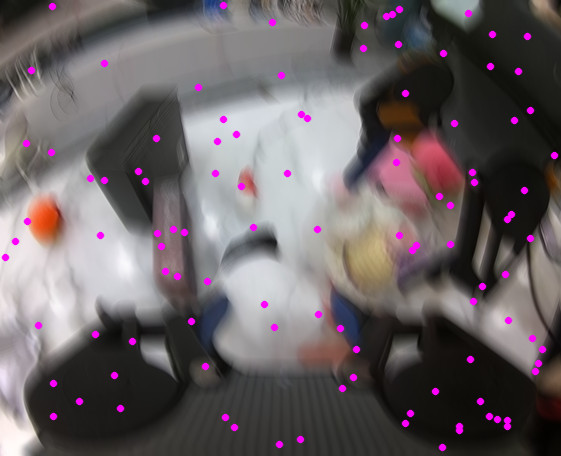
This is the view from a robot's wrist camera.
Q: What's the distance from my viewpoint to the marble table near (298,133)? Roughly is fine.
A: About 344 mm.
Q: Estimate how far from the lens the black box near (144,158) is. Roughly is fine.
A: About 185 mm.
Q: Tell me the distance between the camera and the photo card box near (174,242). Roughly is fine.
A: About 183 mm.
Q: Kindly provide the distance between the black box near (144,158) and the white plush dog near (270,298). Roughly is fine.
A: About 148 mm.
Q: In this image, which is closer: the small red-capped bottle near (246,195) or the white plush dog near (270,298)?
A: The white plush dog.
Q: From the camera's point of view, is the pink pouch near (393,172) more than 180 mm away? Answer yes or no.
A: Yes.
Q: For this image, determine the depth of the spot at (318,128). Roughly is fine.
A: About 355 mm.
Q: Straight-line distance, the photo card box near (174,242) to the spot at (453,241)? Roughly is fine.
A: About 308 mm.
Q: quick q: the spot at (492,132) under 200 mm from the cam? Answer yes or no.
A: Yes.
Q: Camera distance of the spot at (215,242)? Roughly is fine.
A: About 247 mm.
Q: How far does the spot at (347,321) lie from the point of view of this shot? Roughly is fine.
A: About 111 mm.
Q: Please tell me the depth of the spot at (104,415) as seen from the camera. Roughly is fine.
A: About 37 mm.
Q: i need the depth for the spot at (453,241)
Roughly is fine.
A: About 278 mm.
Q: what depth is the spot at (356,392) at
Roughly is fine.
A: About 52 mm.
